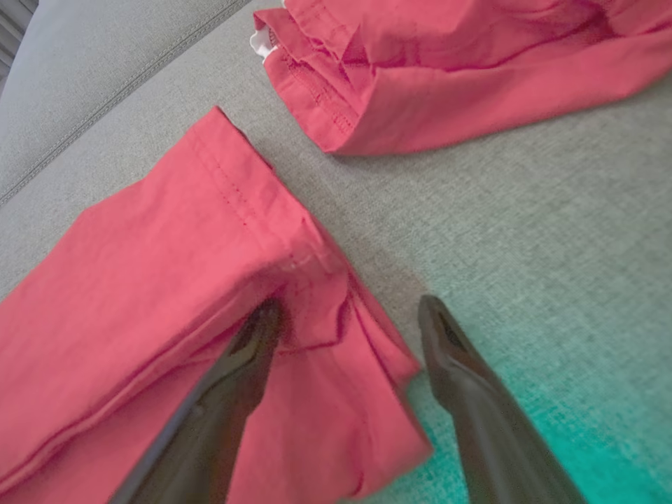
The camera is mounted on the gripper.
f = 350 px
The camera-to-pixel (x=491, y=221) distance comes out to 102 millimeters.
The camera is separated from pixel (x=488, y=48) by 120 millimeters.
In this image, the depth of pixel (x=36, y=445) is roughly 98 millimeters.
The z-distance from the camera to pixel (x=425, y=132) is 117 millimeters.
